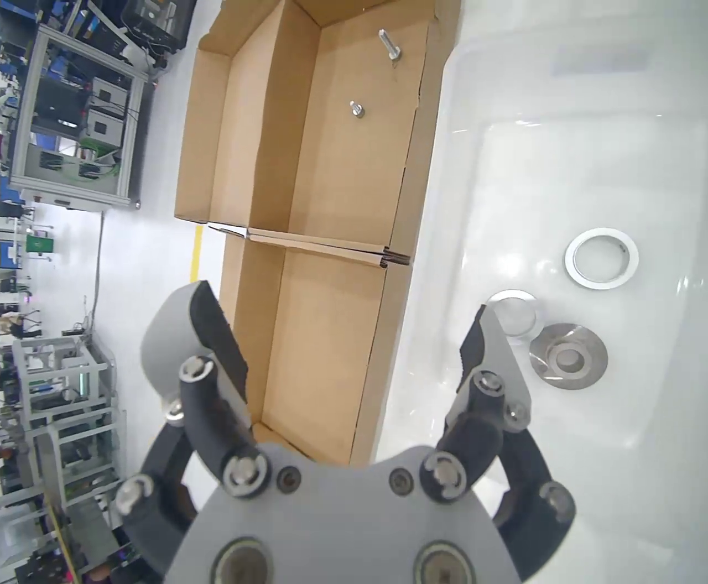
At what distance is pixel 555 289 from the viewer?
8.93 inches

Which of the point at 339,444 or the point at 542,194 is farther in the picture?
the point at 339,444

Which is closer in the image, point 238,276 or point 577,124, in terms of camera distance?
point 577,124

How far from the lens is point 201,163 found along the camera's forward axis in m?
0.49

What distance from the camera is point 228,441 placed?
0.06 m

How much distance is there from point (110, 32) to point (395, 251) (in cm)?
334.3

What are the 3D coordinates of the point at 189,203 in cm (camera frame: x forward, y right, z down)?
(49.2, -29.7, -17.5)

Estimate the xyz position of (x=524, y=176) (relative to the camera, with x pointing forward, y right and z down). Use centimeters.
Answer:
(23.9, 16.6, -11.1)

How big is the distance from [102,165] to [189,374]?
10.582ft

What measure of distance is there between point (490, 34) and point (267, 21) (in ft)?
0.99

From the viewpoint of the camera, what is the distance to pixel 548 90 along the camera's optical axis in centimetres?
22.4

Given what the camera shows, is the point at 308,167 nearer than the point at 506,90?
No

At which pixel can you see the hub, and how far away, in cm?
(569,357), 20.6 cm

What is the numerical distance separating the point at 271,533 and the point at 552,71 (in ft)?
1.21

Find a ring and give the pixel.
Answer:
(511, 313)

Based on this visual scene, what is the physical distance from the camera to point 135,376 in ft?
8.50

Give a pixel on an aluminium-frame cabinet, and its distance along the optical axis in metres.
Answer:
(78, 111), 2.248 metres

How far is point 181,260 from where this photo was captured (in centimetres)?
201.7

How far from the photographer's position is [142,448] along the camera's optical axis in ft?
8.52

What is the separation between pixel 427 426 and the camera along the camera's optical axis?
29.2 centimetres
